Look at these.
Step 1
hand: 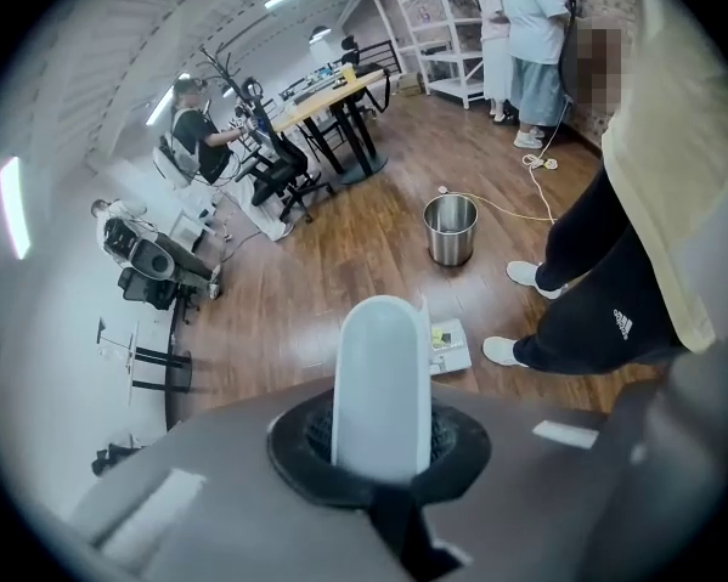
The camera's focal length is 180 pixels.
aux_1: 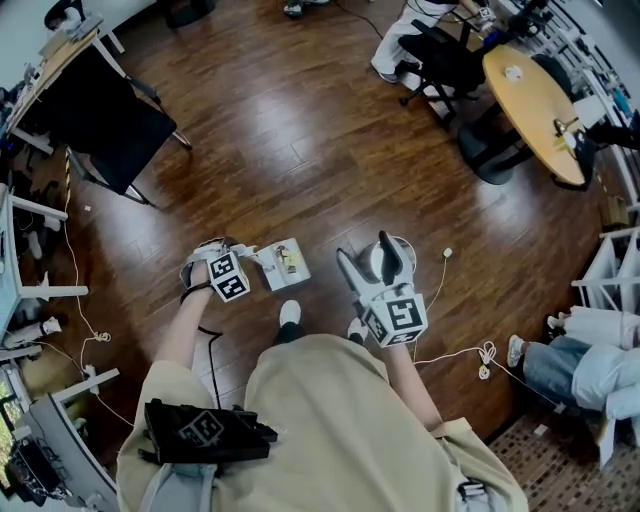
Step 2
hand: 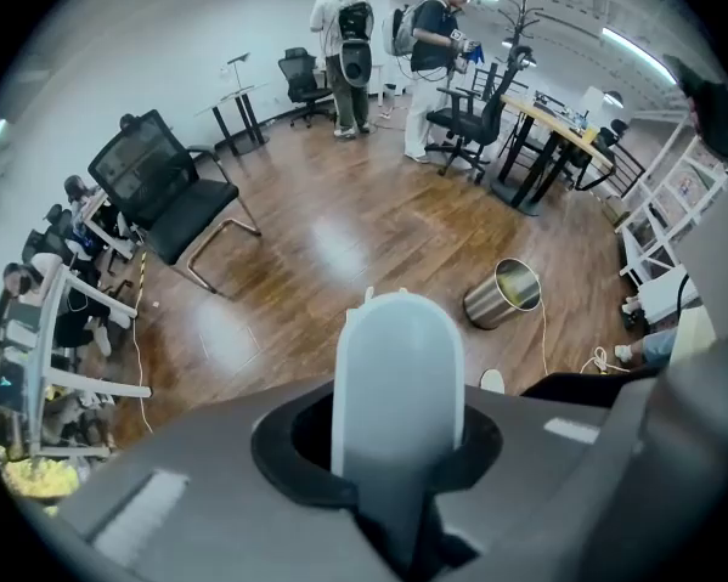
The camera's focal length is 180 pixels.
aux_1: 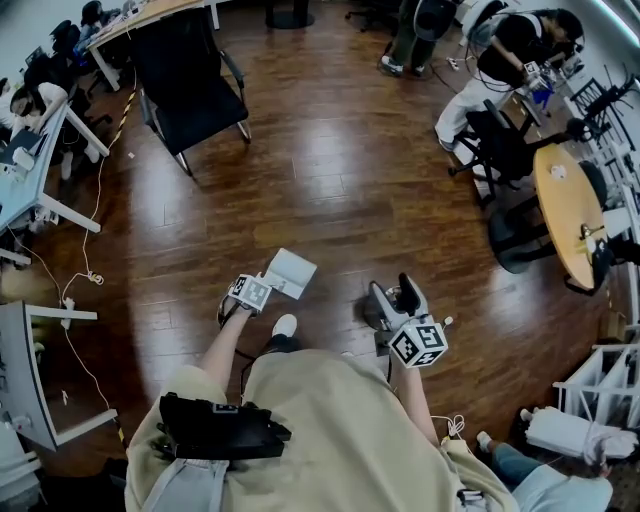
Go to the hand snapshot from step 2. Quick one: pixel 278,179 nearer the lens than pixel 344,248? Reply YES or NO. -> NO
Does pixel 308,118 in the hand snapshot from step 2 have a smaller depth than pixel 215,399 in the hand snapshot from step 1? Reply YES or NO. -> NO
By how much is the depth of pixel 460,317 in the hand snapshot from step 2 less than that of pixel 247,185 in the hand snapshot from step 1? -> 0.38 m
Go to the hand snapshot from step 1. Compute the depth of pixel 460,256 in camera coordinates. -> 0.82 m
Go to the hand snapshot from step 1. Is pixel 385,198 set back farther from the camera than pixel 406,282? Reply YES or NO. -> YES
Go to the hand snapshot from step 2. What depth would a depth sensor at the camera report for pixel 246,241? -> 1.09 m
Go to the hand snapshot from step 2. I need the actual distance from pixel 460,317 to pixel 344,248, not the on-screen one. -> 0.72 m
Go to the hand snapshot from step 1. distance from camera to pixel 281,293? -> 1.35 m
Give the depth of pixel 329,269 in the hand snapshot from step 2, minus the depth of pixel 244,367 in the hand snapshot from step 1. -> -0.28 m
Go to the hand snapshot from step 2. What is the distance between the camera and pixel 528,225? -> 1.09 m
